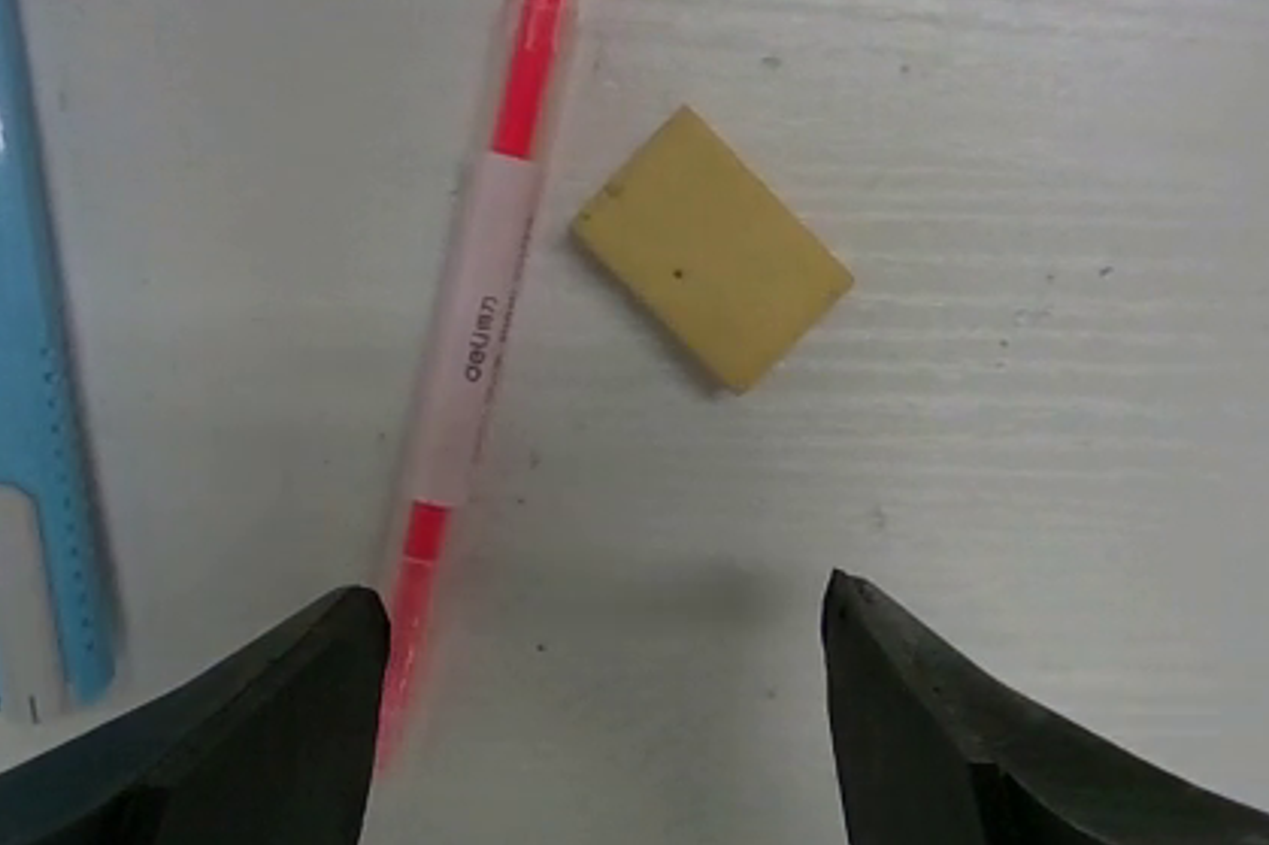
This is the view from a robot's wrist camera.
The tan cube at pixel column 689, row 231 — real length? Around 32 mm
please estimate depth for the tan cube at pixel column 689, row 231 Around 155 mm
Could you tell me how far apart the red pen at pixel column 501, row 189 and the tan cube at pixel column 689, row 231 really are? Around 27 mm
